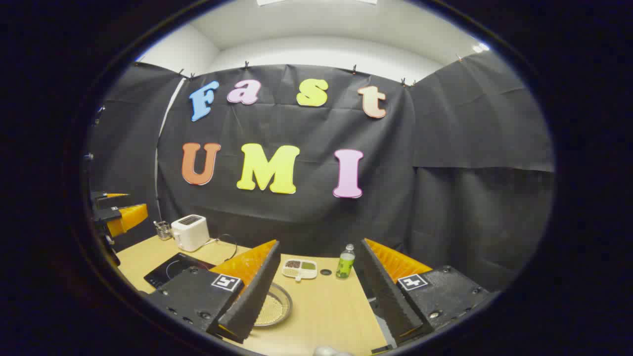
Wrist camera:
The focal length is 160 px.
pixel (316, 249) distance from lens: 0.902 meters
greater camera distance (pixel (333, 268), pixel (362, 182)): pixel (362, 182)
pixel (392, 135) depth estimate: 0.912 meters
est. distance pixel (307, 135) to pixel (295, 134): 0.072 meters
